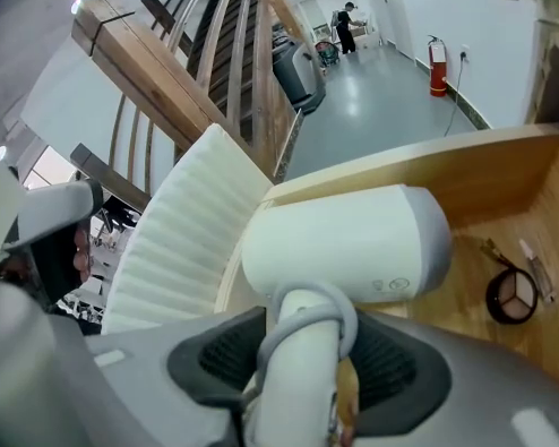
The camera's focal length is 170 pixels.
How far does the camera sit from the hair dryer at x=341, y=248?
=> roughly 7.9 cm
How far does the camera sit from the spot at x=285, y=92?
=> roughly 148.6 cm
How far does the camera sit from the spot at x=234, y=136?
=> roughly 68.2 cm
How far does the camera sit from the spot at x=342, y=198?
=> roughly 9.2 cm
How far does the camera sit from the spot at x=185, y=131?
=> roughly 56.9 cm
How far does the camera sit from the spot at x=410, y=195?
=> roughly 7.3 cm
